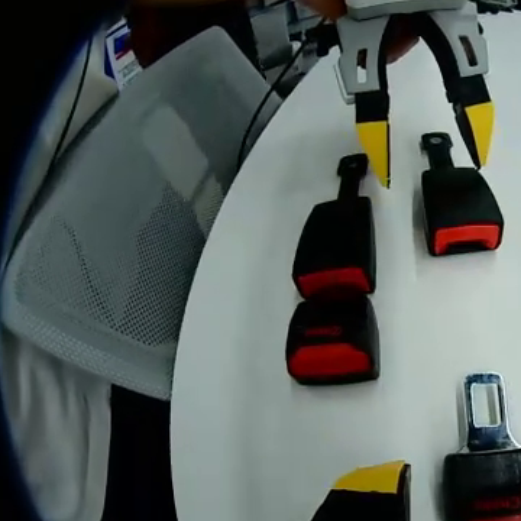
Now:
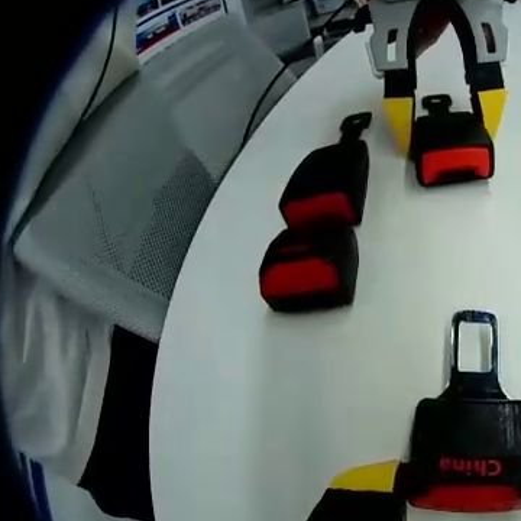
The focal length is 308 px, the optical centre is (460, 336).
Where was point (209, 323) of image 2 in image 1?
[227, 388]
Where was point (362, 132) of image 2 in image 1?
[360, 181]
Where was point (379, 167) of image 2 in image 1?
[384, 223]
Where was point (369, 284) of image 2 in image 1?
[390, 352]
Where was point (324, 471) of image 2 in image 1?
out of view
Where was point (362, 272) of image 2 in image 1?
[382, 342]
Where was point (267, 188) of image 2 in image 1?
[266, 238]
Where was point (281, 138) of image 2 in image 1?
[273, 175]
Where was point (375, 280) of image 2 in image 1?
[396, 351]
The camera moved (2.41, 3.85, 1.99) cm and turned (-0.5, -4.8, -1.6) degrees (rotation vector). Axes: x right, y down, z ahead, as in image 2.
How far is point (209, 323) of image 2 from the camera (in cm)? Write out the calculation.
Match in image 1: (227, 388)
Lens distortion: too large to triangulate
Estimated depth ~ 15.5 cm
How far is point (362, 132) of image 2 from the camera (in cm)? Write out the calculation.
Match in image 1: (360, 181)
Lens distortion: too large to triangulate
Estimated depth ~ 22.9 cm
